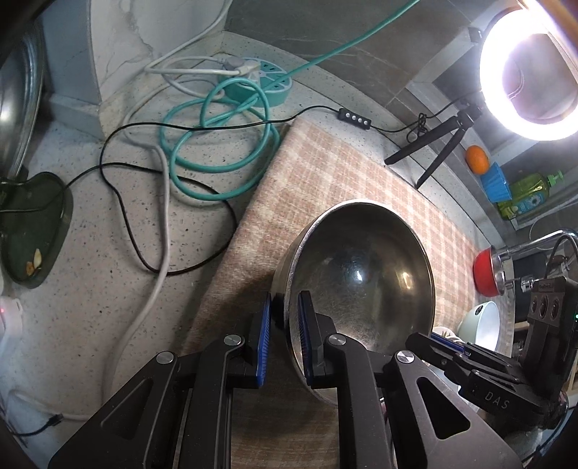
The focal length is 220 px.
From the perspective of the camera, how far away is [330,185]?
0.24 m

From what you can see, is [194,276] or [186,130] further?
[186,130]

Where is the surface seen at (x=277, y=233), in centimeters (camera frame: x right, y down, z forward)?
(-0.6, -0.5, 20.0)

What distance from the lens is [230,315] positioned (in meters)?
0.17

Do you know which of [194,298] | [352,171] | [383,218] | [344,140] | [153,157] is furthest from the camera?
[344,140]

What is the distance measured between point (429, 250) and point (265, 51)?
0.45 meters

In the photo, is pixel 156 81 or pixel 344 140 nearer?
pixel 156 81

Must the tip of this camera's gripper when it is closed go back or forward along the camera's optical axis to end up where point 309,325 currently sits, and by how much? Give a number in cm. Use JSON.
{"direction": "back", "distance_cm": 4.1}

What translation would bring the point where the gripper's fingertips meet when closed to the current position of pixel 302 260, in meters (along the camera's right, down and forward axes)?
(0.012, -0.021, 0.023)

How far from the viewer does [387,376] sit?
0.205 feet

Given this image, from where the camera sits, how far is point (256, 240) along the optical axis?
189mm

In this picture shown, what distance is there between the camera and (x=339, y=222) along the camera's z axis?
0.16 meters

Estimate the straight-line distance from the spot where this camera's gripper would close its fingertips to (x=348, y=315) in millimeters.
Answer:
66

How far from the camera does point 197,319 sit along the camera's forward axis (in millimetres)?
155

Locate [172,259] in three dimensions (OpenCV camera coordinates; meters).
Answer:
(-0.105, 0.018, 0.189)

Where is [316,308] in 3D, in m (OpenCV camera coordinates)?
(0.023, 0.050, 0.155)

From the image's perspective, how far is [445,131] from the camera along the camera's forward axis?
0.26m

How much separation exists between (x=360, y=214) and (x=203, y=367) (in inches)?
5.66

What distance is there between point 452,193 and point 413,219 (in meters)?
0.30

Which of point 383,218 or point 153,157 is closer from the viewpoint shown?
point 383,218

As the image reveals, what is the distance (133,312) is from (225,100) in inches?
11.27

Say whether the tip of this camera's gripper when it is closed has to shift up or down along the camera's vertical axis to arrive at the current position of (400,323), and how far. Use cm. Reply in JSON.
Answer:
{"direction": "down", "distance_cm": 3.9}

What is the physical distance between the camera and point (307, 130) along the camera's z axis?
0.848ft

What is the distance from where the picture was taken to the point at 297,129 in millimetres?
247

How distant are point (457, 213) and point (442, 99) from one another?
0.966 ft

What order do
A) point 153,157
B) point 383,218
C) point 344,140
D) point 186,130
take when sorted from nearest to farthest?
point 383,218 < point 153,157 < point 186,130 < point 344,140

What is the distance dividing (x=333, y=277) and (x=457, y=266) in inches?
12.24
